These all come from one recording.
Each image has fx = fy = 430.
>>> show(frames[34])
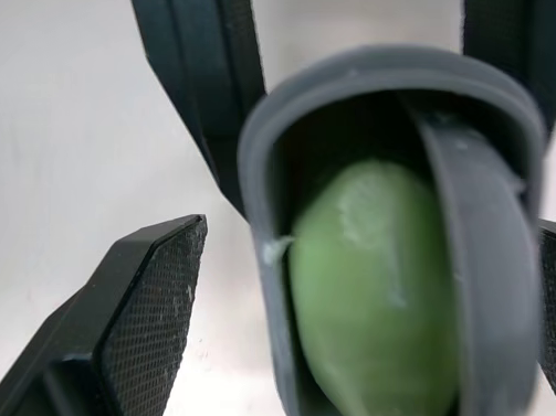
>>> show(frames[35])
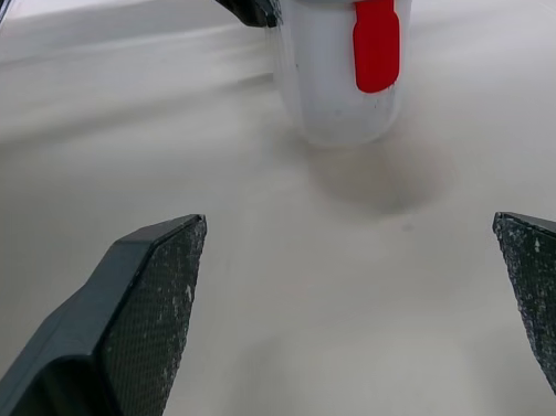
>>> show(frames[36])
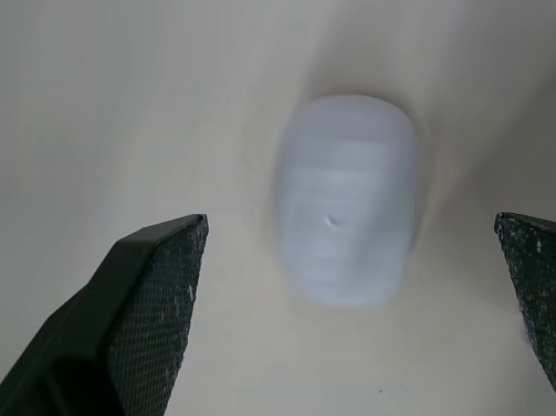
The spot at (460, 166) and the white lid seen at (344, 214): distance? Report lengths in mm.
37
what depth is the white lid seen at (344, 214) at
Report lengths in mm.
117
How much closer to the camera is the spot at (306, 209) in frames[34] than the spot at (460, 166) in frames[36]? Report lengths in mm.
56
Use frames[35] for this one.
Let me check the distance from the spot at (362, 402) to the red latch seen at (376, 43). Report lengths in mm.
124
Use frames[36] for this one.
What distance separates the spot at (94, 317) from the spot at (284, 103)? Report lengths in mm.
90
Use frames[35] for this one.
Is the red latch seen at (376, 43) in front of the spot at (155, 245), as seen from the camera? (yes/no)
No
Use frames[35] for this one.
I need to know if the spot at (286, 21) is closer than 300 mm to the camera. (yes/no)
Yes
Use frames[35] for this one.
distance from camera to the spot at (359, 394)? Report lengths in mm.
126
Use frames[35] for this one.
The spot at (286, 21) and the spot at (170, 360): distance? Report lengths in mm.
132
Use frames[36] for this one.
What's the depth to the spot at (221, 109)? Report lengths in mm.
141
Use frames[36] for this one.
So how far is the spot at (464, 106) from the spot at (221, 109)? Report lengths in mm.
75
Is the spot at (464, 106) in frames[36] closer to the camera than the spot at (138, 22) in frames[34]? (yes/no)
No
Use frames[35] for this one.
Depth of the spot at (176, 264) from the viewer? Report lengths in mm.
85
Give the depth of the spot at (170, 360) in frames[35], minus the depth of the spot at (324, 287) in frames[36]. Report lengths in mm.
-41
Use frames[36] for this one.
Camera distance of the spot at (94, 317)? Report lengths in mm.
61
